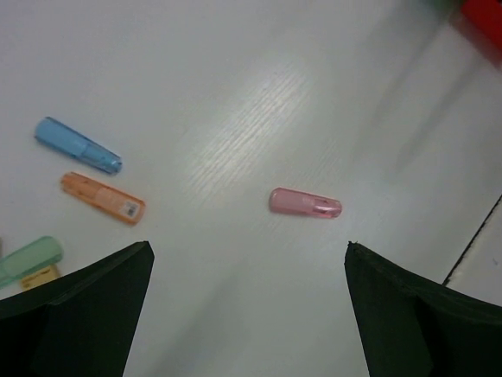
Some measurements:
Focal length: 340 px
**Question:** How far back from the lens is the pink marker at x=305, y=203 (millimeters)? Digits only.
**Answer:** 387

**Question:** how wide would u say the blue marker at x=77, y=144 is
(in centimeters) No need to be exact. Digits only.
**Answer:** 2

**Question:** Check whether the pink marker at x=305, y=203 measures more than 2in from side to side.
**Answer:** No

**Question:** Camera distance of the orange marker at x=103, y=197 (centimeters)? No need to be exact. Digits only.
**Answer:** 34

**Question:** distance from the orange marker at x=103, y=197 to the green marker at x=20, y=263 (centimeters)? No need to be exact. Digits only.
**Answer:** 10

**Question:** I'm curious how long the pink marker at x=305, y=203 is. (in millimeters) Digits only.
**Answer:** 88

